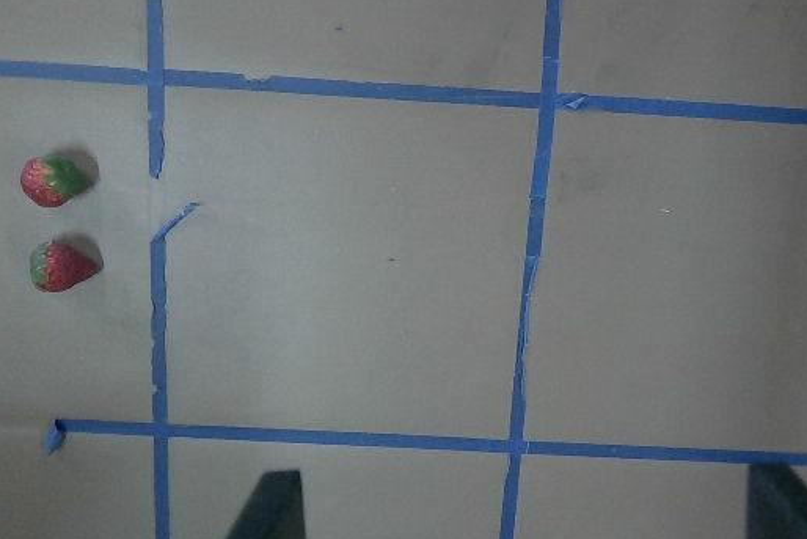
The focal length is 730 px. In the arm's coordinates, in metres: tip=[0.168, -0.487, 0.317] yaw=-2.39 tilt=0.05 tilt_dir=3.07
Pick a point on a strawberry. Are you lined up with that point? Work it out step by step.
Strawberry: pixel (60, 266)
Spot straight below the gripper: (474, 243)
Error right in the image ≈ -0.253 m
Error up in the image ≈ -0.004 m
Image right, in the arm's axes = (cos(yaw), sin(yaw)) = (cos(-2.39), sin(-2.39)) = (-0.731, -0.683)
Image up, in the arm's axes = (-sin(yaw), cos(yaw)) = (0.683, -0.731)
Move = error right * image right + error up * image up = -0.253 * (-0.731, -0.683) + (-0.004) * (0.683, -0.731) = (0.182, 0.176) m
New position = tip + move = (0.168, -0.487) + (0.182, 0.176) = (0.350, -0.311) m
Length of the move = sqrt(0.182^2 + 0.176^2) = 0.253 m
Lined up (within 0.02 m)? 0.253 >= 0.02, so no
